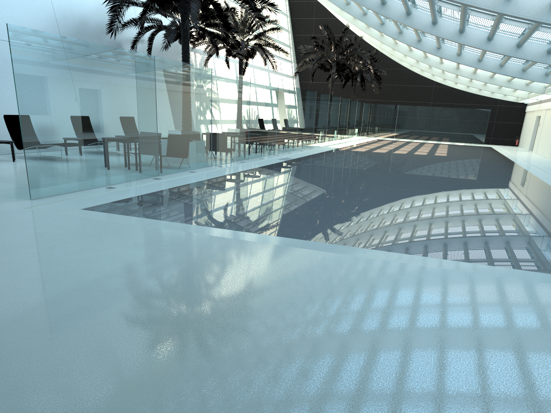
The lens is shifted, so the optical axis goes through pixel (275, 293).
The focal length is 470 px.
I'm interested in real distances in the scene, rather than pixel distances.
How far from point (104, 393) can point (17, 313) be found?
1494 millimetres

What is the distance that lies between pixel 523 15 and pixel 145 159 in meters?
9.00

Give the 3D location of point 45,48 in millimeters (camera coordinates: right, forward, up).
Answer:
(-3797, 7744, 4057)

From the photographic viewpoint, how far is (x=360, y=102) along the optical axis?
34353 mm

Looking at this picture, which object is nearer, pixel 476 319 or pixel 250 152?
pixel 476 319

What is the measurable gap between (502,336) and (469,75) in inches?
1087

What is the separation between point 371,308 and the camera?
4242mm

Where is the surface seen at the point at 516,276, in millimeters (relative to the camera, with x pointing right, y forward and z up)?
(2797, 5450, 198)

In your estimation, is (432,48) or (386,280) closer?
(386,280)

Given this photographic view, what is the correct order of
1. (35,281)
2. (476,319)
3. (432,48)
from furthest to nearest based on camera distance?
(432,48), (35,281), (476,319)

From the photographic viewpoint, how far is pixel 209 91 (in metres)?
13.1

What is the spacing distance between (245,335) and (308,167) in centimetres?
1282

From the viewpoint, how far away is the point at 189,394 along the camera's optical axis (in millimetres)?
2832

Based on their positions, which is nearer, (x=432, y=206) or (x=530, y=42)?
(x=432, y=206)

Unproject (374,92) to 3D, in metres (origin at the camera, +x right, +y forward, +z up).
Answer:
(8.44, 40.10, 17.19)

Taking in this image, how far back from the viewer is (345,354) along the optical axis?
3.41m

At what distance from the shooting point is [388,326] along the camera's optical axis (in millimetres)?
3902

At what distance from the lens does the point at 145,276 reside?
473 centimetres

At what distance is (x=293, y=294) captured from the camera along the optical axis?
4470 mm

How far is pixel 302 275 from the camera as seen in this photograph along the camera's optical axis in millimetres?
5031

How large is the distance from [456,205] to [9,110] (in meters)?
13.2

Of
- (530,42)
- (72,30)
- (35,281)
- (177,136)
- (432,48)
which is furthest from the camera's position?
(432,48)

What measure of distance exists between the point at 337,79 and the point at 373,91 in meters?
3.27
